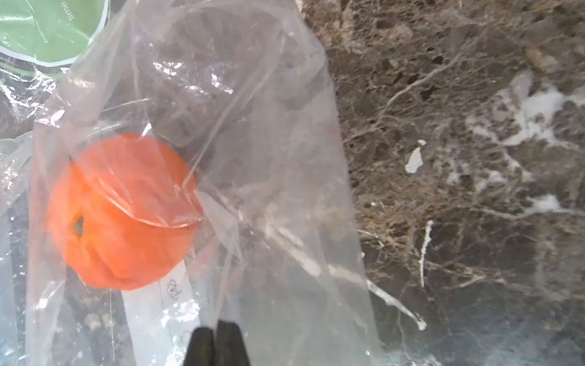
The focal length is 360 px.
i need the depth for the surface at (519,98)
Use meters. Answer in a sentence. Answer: Its depth is about 0.170 metres.
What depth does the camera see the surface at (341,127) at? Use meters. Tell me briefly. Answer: Looks like 0.187 metres.
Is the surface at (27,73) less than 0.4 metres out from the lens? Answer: Yes
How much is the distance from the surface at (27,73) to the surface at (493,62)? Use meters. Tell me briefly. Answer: approx 0.265 metres
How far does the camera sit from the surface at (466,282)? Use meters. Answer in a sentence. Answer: It's roughly 0.179 metres from the lens.
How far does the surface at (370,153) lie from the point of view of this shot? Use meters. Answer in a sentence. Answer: The camera is 0.185 metres from the surface at (370,153).
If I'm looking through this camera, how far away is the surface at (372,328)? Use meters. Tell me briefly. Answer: Approximately 0.189 metres.
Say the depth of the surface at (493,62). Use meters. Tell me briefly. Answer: Depth: 0.172 metres.
